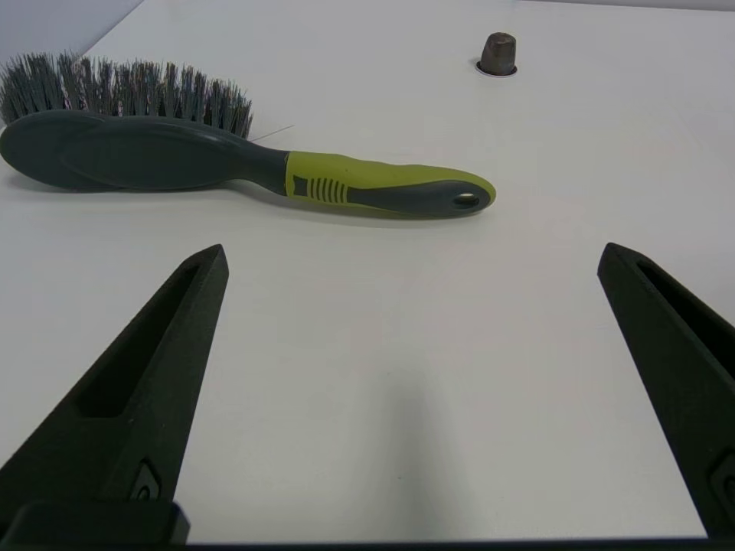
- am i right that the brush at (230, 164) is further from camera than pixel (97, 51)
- no
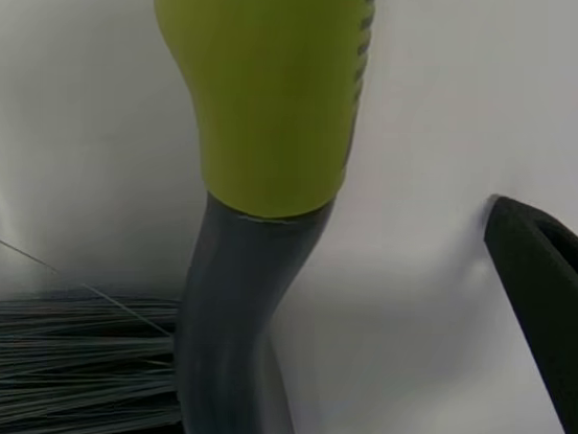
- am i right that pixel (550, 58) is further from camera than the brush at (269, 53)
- yes
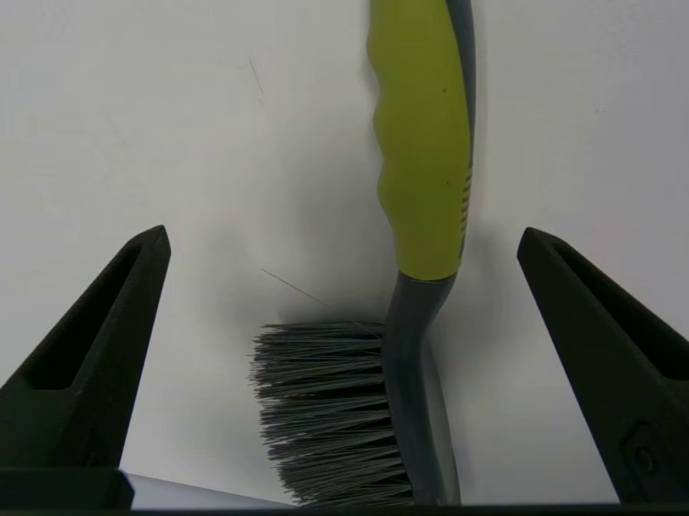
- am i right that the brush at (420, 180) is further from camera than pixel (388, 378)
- no
